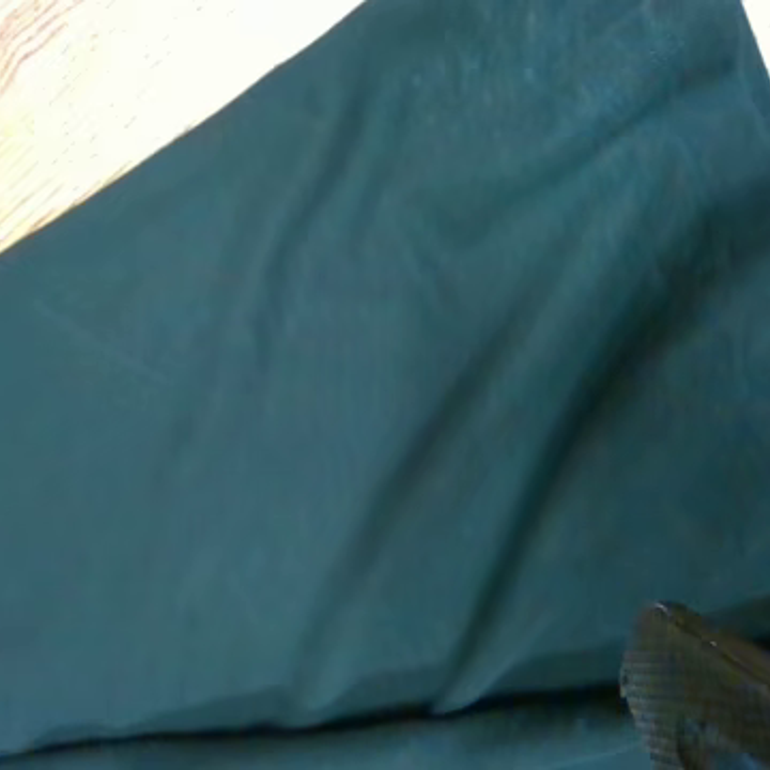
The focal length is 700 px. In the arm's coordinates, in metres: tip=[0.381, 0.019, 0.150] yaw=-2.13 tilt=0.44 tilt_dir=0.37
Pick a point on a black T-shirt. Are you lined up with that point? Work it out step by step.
Black T-shirt: at (390, 398)
Going straight down, the gripper lands at: (463, 410)
Gap right in the picture: about -0.026 m
Gap up in the picture: about 0.002 m
Picture right, in the arm's axes = (cos(yaw), sin(yaw)) = (cos(-2.13), sin(-2.13)) = (-0.531, -0.848)
Picture up, in the arm's axes = (-sin(yaw), cos(yaw)) = (0.848, -0.531)
Move = gap right * picture right + gap up * picture up = -0.026 * (-0.531, -0.848) + 0.002 * (0.848, -0.531) = (0.016, 0.021) m
New position = tip + move = (0.381, 0.019) + (0.016, 0.021) = (0.397, 0.040) m
Length of the move = sqrt(0.016^2 + 0.021^2) = 0.026 m
Lined up (within 0.02 m)? 0.026 >= 0.02, so no
